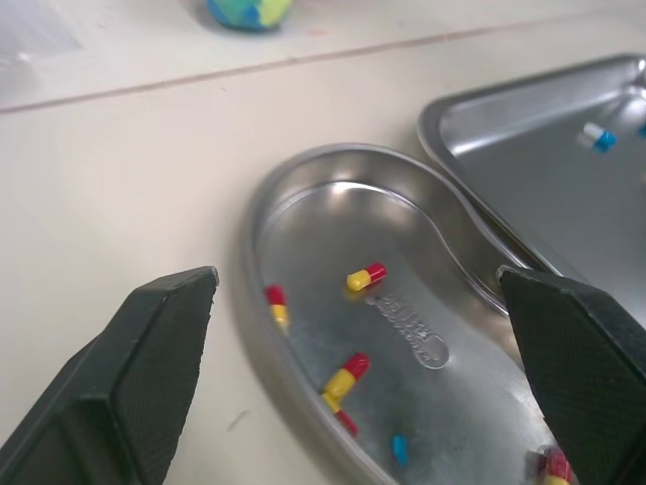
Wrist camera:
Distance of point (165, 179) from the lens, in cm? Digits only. 18.6
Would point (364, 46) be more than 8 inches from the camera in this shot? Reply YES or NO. YES.
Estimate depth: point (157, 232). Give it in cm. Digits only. 16.6
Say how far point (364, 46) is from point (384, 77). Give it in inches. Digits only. 1.7
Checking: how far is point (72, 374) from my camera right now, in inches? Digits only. 2.3
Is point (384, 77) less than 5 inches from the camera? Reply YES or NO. NO.
